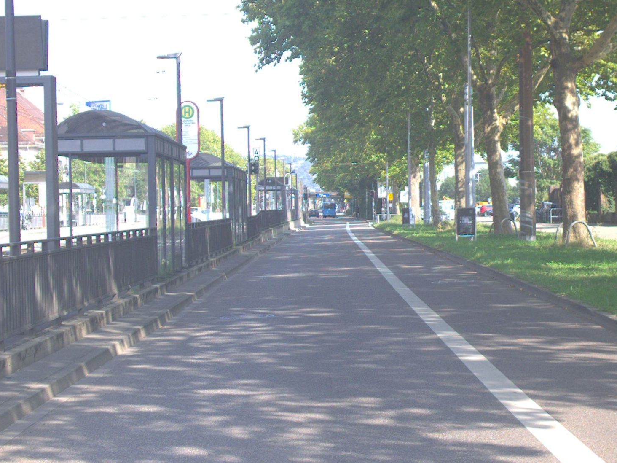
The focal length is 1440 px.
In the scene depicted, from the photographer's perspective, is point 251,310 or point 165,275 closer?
point 251,310

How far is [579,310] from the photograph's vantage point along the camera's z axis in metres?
18.5

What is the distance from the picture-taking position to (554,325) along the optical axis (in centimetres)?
1688

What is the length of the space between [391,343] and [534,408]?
5078mm

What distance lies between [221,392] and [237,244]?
2901 cm

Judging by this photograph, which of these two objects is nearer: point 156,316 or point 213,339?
point 213,339

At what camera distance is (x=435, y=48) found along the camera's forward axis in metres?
56.5

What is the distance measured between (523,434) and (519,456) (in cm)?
74

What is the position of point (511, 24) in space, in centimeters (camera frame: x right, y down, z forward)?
(704, -715, 5001)

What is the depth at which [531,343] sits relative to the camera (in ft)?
49.2

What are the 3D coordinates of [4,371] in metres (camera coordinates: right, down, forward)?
(-2.53, 1.16, 12.05)

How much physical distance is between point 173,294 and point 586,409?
546 inches

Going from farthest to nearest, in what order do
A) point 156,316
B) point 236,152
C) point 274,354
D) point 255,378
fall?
1. point 236,152
2. point 156,316
3. point 274,354
4. point 255,378

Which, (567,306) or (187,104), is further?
(187,104)

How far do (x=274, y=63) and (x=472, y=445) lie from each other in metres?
29.2

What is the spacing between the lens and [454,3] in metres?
54.0

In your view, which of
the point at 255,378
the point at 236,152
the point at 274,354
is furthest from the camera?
the point at 236,152

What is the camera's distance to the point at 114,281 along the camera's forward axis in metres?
19.0

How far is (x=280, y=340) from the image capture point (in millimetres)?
16516

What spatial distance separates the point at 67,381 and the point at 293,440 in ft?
11.8

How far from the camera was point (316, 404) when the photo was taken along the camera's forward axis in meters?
11.0

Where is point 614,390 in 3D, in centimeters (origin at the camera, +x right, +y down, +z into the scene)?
(241, 124, 1132)

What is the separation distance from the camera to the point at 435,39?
55.1 metres
